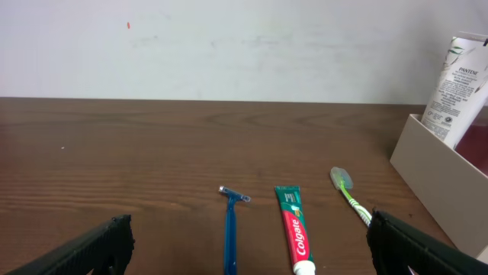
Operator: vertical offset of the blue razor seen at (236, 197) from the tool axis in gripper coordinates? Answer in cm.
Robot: For the arm to point straight at the blue razor seen at (236, 197), its up/down shift in gripper coordinates is 14.9 cm down.
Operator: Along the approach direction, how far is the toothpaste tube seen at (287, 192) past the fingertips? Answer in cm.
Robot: I'd say 20.3 cm.
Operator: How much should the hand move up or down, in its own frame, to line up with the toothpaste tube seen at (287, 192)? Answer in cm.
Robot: The up/down move of the end effector in its own frame that lines it up with the toothpaste tube seen at (287, 192) is 14.4 cm down.
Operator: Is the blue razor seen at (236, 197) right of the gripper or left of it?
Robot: I'd say left.
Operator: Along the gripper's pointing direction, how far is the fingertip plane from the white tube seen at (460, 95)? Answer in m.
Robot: 0.233 m ahead.
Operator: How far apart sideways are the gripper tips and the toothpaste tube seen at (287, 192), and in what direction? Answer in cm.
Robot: Probably 5.8 cm right.
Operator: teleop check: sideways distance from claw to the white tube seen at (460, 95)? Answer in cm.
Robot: For the white tube seen at (460, 95): 27.3 cm right.
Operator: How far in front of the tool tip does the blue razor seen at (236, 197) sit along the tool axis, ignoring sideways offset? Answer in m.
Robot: About 0.197 m along the axis.
